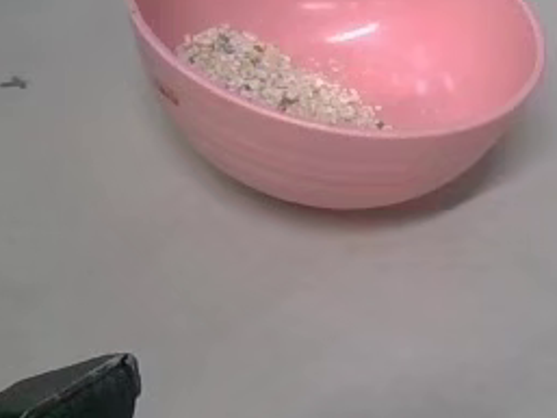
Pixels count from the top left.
How far does the camera sit from the spot at (50, 254)?

~24.6cm

How far does the camera sit from the spot at (202, 31)?

~30.4cm

How far does the camera sit from the spot at (261, 159)?

~24.5cm

How far does the camera sit from the spot at (367, 306)?

~24.4cm

How far does the camera sit from the spot at (282, 89)?

~30.7cm

How far does the camera sit from the spot at (376, 29)?

~31.5cm

Distance of the spot at (22, 113) from the lens?

~29.1cm

